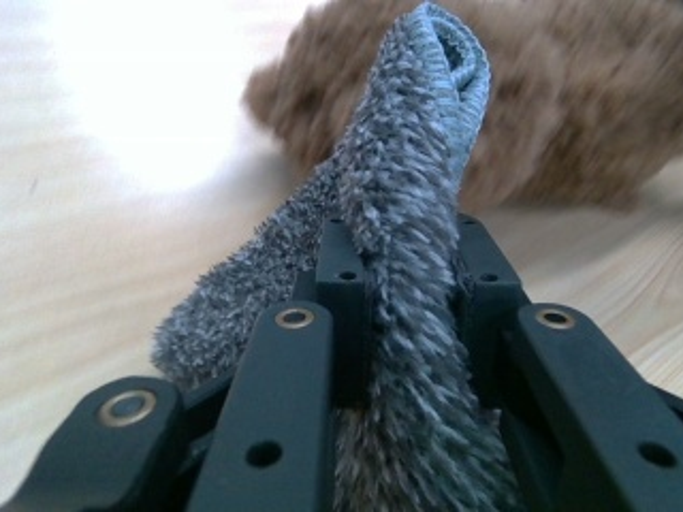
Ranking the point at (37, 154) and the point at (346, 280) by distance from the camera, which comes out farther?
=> the point at (37, 154)
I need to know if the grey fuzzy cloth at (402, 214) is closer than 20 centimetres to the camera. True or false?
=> true
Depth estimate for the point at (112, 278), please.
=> around 20.5 centimetres
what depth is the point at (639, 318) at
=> around 23.3 centimetres
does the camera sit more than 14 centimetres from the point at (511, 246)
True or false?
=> true
